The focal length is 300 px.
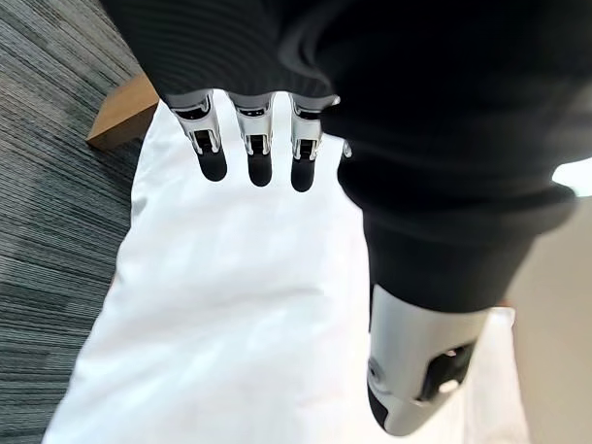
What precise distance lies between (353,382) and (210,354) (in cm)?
13.0

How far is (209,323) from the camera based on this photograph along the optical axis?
0.944ft

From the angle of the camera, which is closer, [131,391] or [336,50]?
[336,50]

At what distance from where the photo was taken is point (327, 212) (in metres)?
0.311

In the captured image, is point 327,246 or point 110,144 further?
point 110,144

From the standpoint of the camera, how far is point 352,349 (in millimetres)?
255

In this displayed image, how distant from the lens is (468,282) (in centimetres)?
6.1

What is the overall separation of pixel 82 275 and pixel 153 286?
1.800 ft

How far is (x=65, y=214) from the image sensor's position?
715 mm

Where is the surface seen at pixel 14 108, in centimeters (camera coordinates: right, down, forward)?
(-58.8, -23.7, 65.0)

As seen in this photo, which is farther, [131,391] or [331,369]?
[131,391]

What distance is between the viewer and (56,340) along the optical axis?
2.197 ft

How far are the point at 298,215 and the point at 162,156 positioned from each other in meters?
0.213

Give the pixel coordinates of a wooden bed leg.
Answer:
[123, 121]

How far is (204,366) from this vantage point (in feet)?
0.887

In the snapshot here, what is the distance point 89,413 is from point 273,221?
250 millimetres

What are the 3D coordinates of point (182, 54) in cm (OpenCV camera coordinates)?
(-2.7, -4.0, 7.6)

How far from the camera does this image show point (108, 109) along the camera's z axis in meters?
0.767
